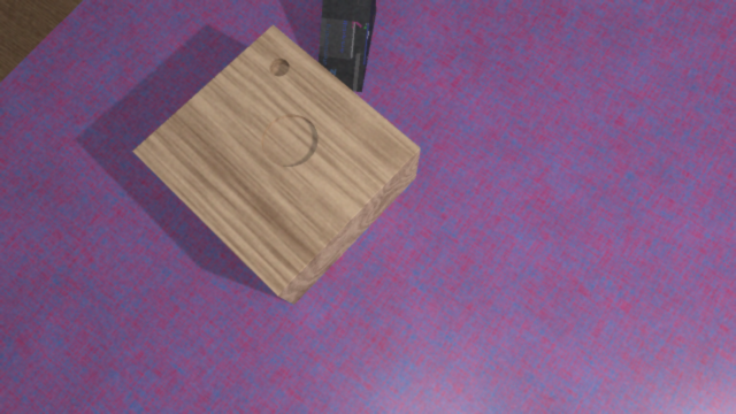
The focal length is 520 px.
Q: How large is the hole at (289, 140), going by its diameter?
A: 4.4 cm.
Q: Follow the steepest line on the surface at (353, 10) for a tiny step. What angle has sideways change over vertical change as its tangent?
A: 54°.
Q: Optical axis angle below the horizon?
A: 74°.
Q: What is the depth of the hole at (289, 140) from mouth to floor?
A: 0.5 cm.
